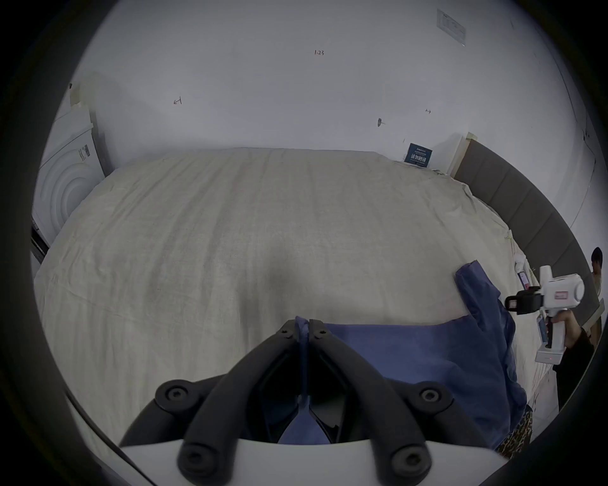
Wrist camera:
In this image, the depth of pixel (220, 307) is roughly 23 cm.
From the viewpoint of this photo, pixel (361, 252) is 33 cm away.
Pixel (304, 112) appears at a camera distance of 67 cm.
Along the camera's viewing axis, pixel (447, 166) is 86 cm out.
